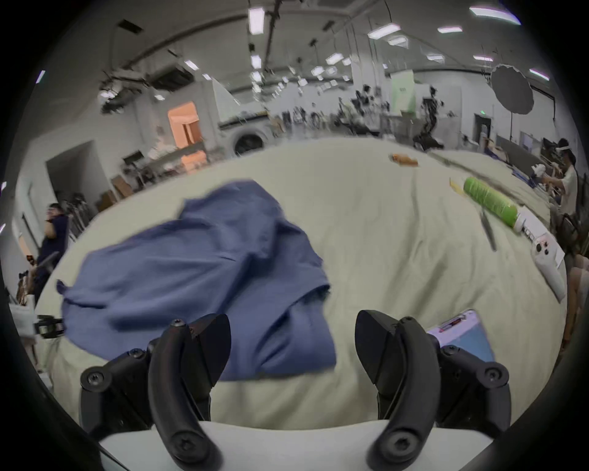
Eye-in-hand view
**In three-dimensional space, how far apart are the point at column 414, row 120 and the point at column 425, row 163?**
4.811m.

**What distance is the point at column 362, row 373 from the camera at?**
0.085m.

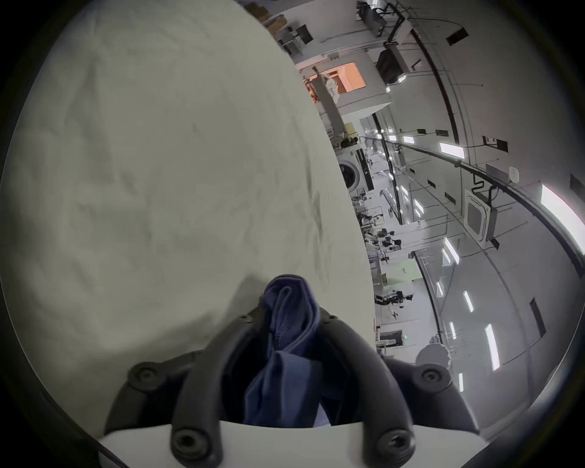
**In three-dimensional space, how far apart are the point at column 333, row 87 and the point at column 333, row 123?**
0.500m.

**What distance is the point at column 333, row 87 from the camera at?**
1.558m.

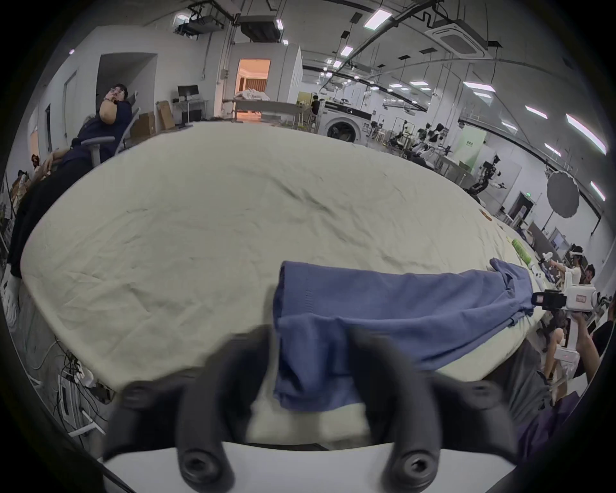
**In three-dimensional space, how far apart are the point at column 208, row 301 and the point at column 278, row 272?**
0.074m.

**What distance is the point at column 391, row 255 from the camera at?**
0.247m.

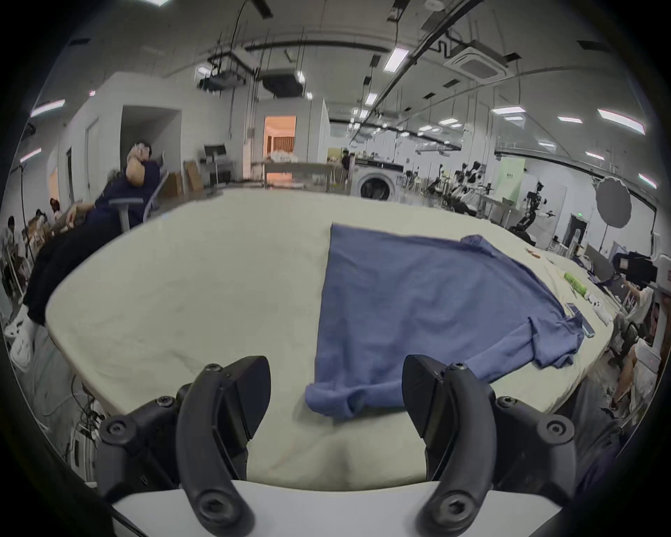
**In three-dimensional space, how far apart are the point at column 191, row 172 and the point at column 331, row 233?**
5.688m.

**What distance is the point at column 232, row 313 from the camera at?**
0.235m.

